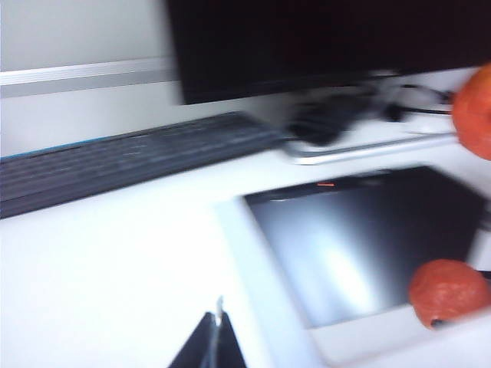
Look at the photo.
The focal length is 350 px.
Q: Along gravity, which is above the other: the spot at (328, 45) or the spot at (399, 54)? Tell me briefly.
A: The spot at (328, 45) is higher.
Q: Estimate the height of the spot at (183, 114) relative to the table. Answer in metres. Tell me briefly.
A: It's 0.020 metres up.
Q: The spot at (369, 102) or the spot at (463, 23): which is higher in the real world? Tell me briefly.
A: It's the spot at (463, 23).
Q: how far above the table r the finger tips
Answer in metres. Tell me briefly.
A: The drop is 0.109 metres.
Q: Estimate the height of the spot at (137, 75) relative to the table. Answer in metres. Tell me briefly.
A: Its height is 0.086 metres.
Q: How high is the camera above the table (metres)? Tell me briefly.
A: It's 0.187 metres up.
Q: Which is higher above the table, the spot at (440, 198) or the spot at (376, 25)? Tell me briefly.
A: It's the spot at (376, 25).
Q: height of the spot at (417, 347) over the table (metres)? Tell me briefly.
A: Its height is 0.000 metres.
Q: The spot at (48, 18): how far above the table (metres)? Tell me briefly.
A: It's 0.169 metres up.
